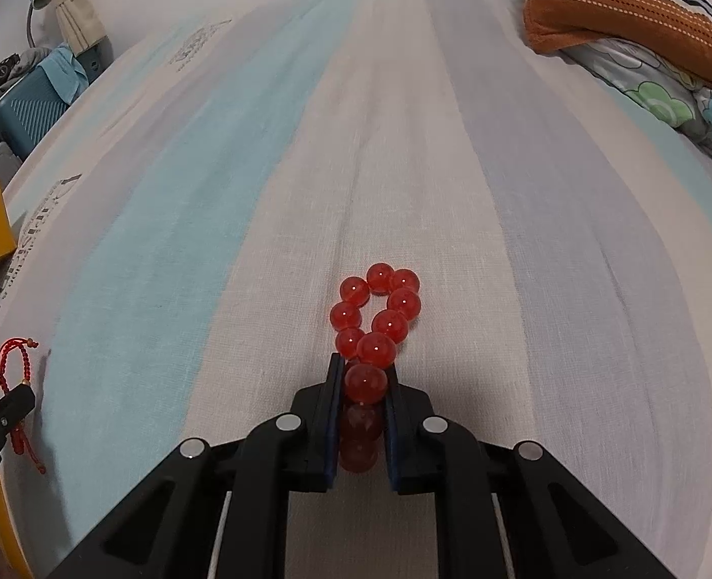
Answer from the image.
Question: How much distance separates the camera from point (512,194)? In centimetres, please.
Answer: about 17.7 cm

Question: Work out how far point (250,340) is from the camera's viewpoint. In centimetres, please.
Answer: about 13.9 cm

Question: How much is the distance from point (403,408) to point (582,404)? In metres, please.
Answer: about 0.094 m

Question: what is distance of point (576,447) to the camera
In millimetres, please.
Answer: about 97 mm

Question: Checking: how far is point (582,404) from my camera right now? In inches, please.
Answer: about 4.2 in

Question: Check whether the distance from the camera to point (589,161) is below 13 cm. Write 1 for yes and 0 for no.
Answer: 0

